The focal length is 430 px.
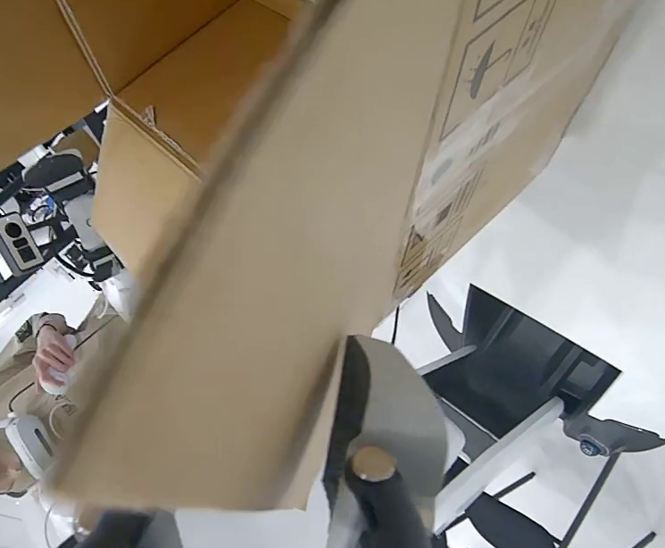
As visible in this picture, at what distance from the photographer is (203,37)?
15.50 inches

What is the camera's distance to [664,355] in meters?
0.330

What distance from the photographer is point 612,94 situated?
257 mm

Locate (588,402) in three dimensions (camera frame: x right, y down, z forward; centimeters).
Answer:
(48.3, 25.2, 85.8)

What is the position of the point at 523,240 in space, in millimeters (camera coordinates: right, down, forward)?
(146, -22, 372)

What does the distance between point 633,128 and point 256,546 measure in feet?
1.628

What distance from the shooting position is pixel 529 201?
1.128ft

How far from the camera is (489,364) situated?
3.061ft

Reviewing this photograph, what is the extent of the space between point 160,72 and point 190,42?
1.60 inches

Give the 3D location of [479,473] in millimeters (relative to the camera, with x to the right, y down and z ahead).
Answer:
(215, 300, 632)

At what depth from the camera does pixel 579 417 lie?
2.869 ft

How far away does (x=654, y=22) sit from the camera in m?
0.222

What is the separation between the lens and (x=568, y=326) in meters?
0.389

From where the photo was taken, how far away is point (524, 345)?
904mm
